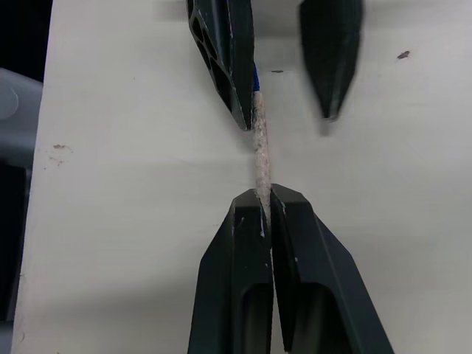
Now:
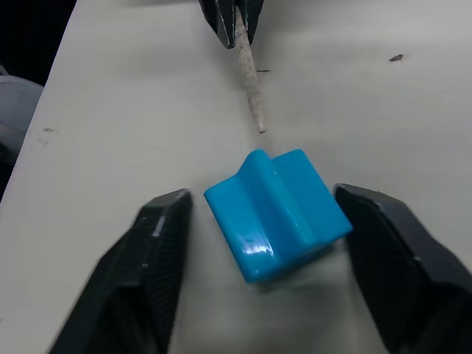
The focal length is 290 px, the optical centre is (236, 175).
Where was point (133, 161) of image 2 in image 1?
[160, 179]
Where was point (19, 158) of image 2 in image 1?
[34, 179]
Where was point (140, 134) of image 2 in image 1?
[162, 148]
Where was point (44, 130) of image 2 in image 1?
[54, 147]
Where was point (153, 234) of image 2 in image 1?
on the gripper
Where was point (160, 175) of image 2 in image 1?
[191, 192]
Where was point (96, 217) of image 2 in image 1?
[133, 241]
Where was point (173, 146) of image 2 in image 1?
[199, 160]
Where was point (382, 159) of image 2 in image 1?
[398, 164]
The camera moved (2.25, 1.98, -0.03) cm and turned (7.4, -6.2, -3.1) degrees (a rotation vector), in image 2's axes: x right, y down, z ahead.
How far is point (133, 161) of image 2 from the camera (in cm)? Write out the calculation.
Same point in image 1: (160, 179)
Lens distortion: small
With the camera's turn undone = (160, 179) rotated by (-7.4, 6.2, 3.1) degrees = (191, 213)
Parallax in x = 191 − 133 = 58 px
Pixels from centre = 191 − 236 = -45 px
Depth = (focal length × move right − pixels from centre × move ahead) ÷ parallax = (290 × 2.25 − (-45) × (-0.03)) ÷ 58 = (652.5 − 1.35) ÷ 58 = 651.15 ÷ 58 = 11.2 cm
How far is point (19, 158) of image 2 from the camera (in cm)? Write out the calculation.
Same point in image 1: (34, 179)
Lens distortion: small
With the camera's turn undone = (34, 179) rotated by (-7.4, 6.2, 3.1) degrees = (75, 206)
Parallax in x = 75 − 19 = 56 px
Pixels from centre = 75 − 236 = -161 px
Depth = (focal length × move right − pixels from centre × move ahead) ÷ parallax = (290 × 2.25 − (-161) × (-0.03)) ÷ 56 = (652.5 − 4.83) ÷ 56 = 647.67 ÷ 56 = 11.6 cm
